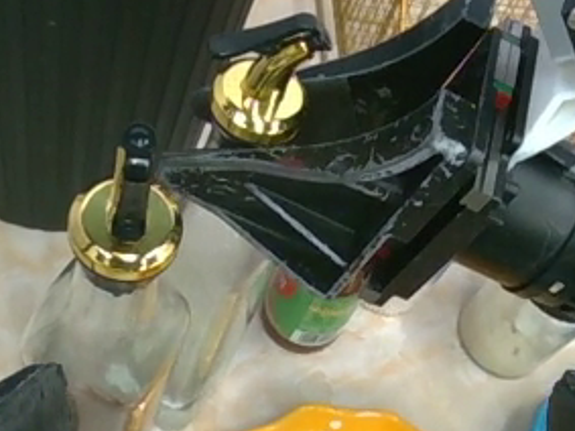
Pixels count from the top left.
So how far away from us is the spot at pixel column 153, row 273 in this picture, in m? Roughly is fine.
0.27 metres.
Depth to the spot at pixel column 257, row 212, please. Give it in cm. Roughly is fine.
Somewhere near 32 centimetres.
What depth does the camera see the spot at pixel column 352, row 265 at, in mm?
Close to 311 millimetres.
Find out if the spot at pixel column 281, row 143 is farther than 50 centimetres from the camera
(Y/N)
N
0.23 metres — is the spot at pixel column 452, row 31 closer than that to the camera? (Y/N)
N
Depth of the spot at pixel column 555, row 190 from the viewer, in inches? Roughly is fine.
Roughly 11 inches from the viewpoint.
